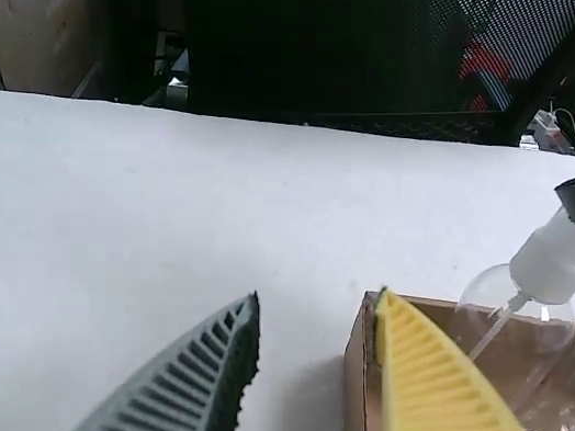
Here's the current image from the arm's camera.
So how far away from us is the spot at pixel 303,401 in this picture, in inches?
About 9.7 in from the camera.
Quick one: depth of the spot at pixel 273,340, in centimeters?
I'd estimate 26.5 cm.
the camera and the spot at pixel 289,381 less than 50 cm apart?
yes
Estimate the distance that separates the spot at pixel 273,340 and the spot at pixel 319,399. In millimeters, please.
Close to 38 mm.
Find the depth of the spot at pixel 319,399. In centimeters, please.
It's about 24.8 cm away.
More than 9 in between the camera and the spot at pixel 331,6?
yes
